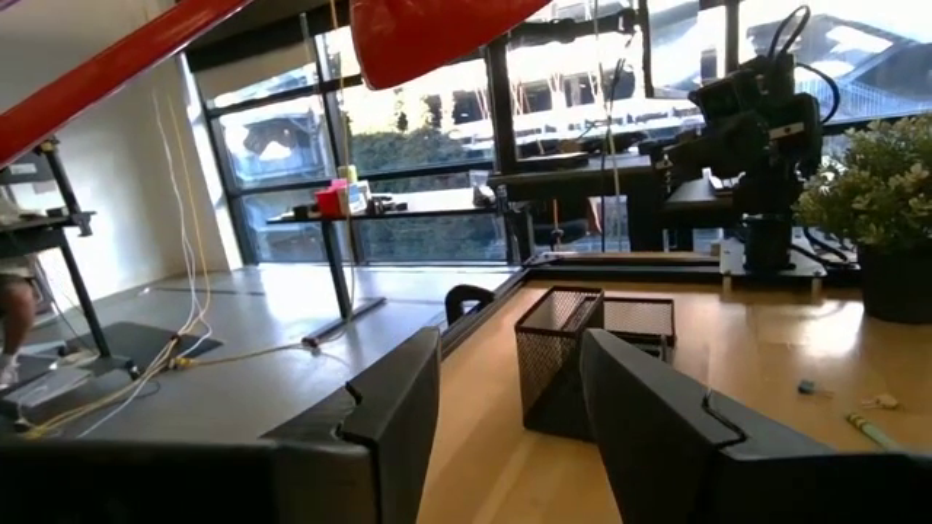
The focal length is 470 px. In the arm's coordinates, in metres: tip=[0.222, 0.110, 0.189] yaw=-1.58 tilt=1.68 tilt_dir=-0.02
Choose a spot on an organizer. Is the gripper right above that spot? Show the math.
Organizer: at (557, 364)
Spot straight below the gripper: below the image
Gap right in the image ~ 0.048 m
Gap up in the image ~ 0.266 m
Image right, in the arm's axes = (cos(yaw), sin(yaw)) = (cos(-1.58), sin(-1.58)) = (-0.009, -1.000)
Image up, in the arm's axes = (-sin(yaw), cos(yaw)) = (1.000, -0.009)
Move = gap right * image right + gap up * image up = 0.048 * (-0.009, -1.000) + 0.266 * (1.000, -0.009) = (0.266, -0.050) m
Goal = tip + move = (0.222, 0.110) + (0.266, -0.050) = (0.488, 0.060) m
Distance to move = sqrt(0.266**2 + (-0.050)**2) = 0.271 m
Lined up (within 0.02 m)? 0.271 >= 0.02, so no
